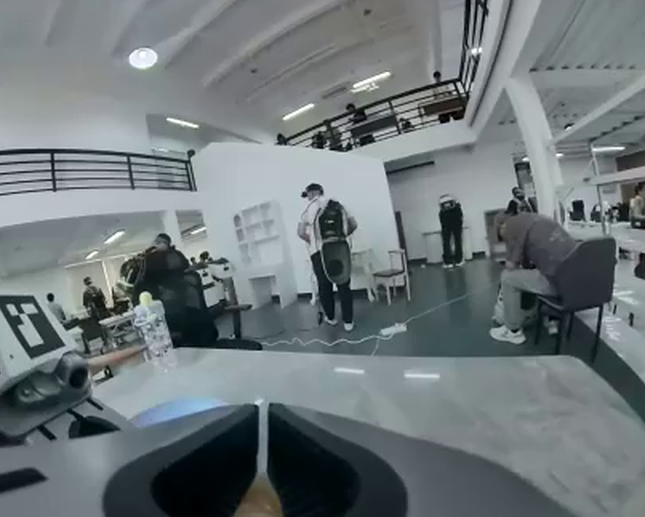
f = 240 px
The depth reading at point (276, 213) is 13.6 ft.
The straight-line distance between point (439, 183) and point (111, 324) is 22.1 ft.
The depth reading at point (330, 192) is 12.7 ft.
